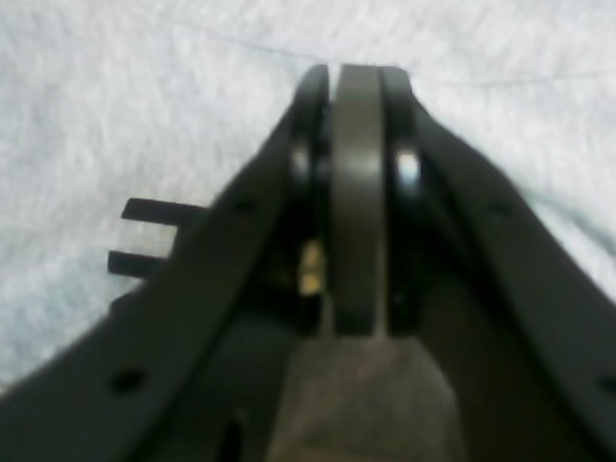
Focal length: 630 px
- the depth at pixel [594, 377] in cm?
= 5.8
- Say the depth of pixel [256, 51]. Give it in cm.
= 16.7
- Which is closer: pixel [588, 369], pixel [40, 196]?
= pixel [588, 369]
